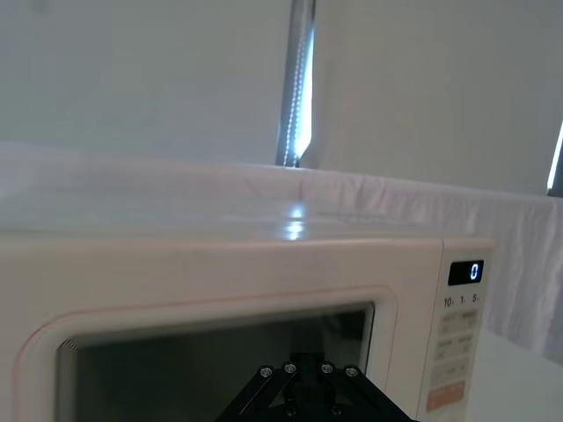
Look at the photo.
From this vantage point, how far off is pixel x=513, y=409? Answer in centimeters.
49.2
From this vantage point, how far off is pixel x=37, y=282? Answer in centimeters.
16.7
From this vantage point, how far off is pixel x=262, y=267? Answer in centimeters.
22.9
From this vantage point, how far off is pixel x=369, y=275? Answer in centimeters.
27.8
From this vantage point, how far off is pixel x=237, y=316? Answer in centimeters.
22.8
